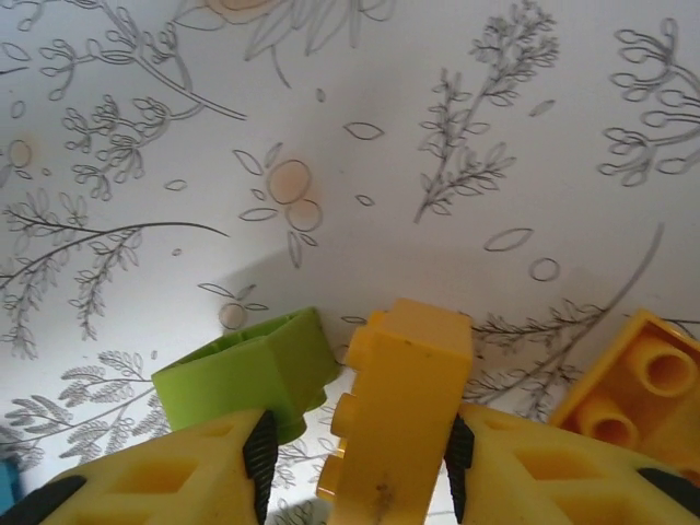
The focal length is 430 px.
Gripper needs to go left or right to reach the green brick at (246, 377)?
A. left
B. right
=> A.
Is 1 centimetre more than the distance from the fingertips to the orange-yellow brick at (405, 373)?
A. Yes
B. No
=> B.
